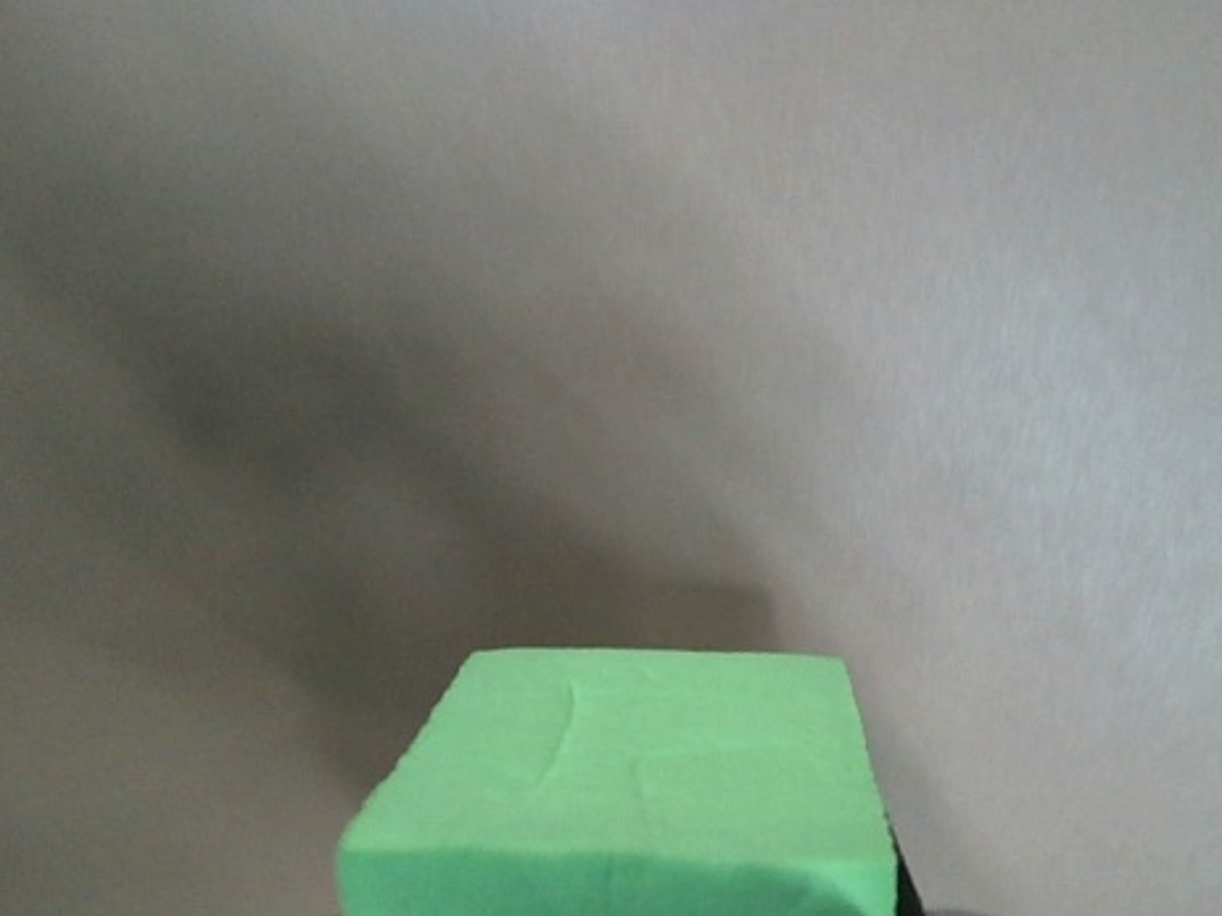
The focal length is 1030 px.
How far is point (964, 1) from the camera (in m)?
0.184
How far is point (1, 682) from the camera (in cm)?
20.8
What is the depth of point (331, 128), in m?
0.191
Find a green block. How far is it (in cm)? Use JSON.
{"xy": [616, 880], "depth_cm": 10.3}
